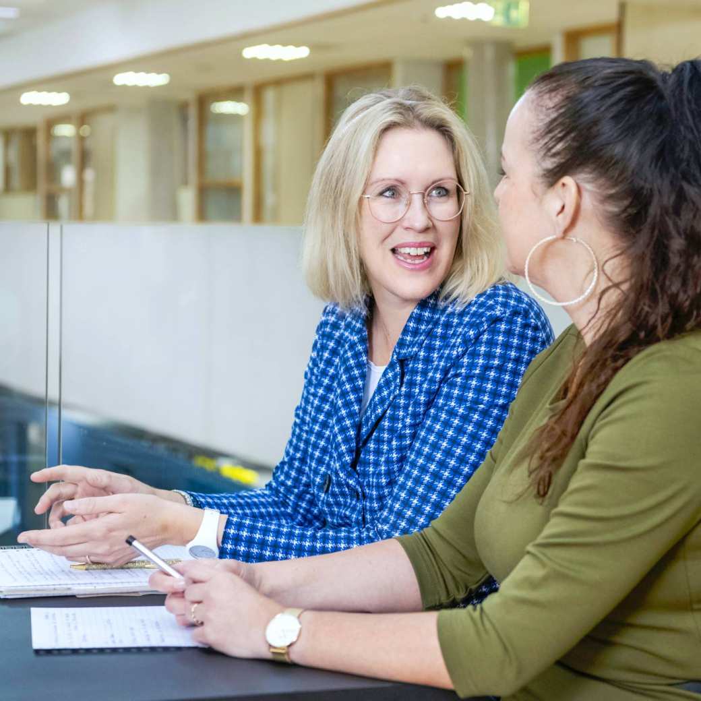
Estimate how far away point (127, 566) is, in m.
1.46
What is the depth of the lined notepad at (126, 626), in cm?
118.8
